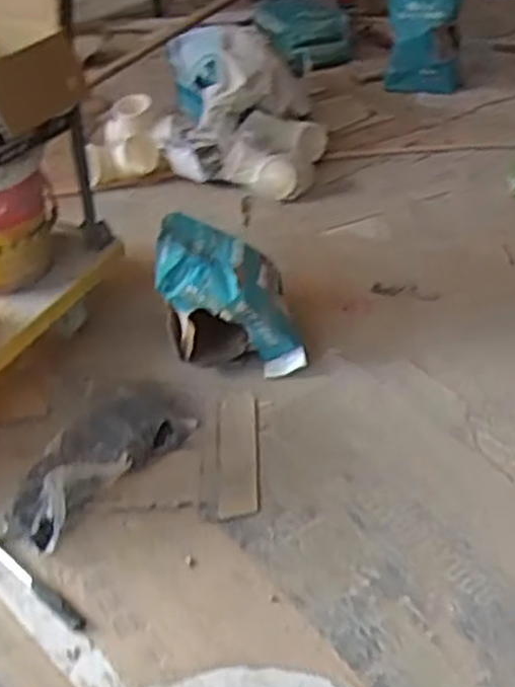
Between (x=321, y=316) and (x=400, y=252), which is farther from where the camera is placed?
(x=400, y=252)

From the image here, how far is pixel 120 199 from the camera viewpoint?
7.237ft

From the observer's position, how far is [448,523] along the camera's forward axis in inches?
53.32

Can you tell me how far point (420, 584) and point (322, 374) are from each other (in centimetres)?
51.6

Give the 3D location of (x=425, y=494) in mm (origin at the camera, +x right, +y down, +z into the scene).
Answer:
(303, 274, 1403)

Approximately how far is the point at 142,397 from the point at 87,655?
53.8 centimetres

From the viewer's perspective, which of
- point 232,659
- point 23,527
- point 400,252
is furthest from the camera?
point 400,252

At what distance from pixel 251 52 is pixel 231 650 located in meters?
1.634

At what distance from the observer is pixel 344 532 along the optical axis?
1.343m

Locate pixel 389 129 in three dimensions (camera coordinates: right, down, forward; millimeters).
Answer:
(422, -681, 2518)

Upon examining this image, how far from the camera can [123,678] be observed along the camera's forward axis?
114.7cm

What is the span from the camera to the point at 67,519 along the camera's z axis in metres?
1.343

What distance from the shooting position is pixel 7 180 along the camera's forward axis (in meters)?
1.464

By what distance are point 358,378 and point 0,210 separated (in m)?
0.780

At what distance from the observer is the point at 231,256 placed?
1.535 m

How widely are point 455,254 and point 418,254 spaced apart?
0.098 metres

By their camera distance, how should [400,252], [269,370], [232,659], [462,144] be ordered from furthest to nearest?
[462,144], [400,252], [269,370], [232,659]

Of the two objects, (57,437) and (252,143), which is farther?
(252,143)

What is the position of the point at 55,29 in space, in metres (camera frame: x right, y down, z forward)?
(-0.349, -0.542, 1.387)

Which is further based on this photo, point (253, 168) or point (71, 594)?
point (253, 168)

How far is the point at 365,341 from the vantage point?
1740mm

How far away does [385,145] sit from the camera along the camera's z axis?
2433 mm

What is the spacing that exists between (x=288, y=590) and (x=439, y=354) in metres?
0.685
